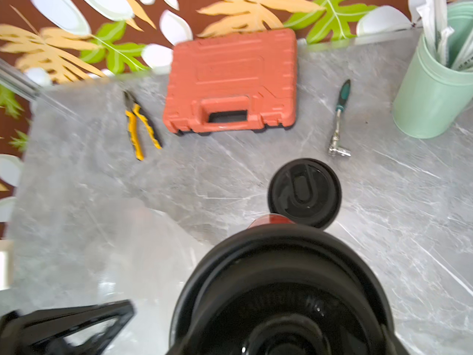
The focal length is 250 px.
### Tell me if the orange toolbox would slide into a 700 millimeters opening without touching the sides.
yes

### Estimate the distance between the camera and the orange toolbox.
490 millimeters

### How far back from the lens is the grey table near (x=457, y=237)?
413 millimeters

